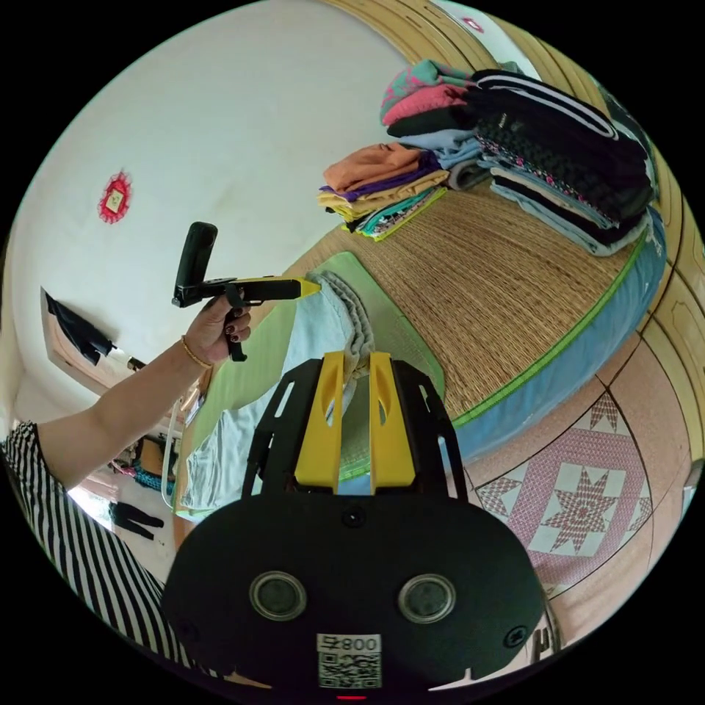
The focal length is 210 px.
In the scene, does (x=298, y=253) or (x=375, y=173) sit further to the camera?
(x=298, y=253)

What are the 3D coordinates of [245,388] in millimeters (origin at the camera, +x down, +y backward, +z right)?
(127, -818, -477)

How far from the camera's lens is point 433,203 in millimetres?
613

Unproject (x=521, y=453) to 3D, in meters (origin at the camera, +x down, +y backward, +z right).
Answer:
(0.392, -0.647, 0.692)

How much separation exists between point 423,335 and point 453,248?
280 mm

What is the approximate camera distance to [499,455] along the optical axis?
704mm

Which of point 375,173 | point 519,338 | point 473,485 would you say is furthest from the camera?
point 473,485

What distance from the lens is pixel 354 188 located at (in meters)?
0.53

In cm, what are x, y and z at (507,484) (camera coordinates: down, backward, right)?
(51.4, -62.1, 62.7)

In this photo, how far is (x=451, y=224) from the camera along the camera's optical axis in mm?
515

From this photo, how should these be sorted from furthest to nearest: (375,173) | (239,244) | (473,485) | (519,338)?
(239,244)
(473,485)
(375,173)
(519,338)

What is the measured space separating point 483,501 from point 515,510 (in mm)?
149

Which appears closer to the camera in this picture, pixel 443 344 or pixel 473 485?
pixel 443 344

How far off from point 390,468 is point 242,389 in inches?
36.59

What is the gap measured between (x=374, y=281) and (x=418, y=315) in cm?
21.8

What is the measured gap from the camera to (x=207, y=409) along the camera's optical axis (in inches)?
41.26

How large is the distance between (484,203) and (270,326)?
3.249 ft

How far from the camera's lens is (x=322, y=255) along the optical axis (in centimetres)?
93.7

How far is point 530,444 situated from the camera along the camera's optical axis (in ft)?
2.09

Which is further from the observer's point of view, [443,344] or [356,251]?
[356,251]

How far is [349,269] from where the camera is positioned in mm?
712

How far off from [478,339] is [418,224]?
1.672 ft

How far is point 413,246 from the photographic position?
22.45 inches
